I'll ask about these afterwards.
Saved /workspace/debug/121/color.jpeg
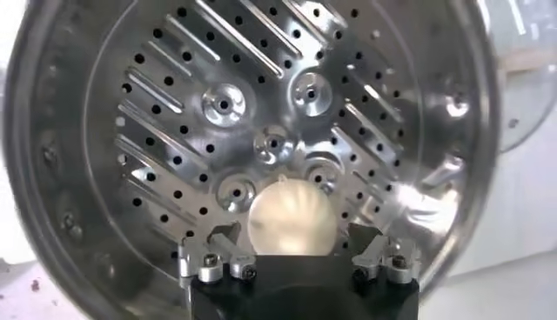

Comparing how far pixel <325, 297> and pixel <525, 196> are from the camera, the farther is pixel <525, 196>.
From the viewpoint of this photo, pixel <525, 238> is 55 cm away.
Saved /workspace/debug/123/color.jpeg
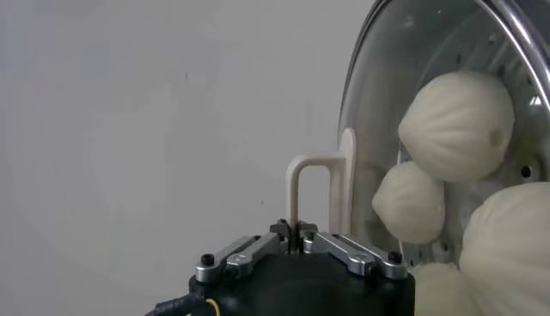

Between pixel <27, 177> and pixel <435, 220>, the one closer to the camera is pixel <435, 220>.
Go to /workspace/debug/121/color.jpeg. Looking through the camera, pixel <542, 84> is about 49 cm away.
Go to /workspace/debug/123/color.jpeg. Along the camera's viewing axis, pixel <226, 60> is 49 cm out.
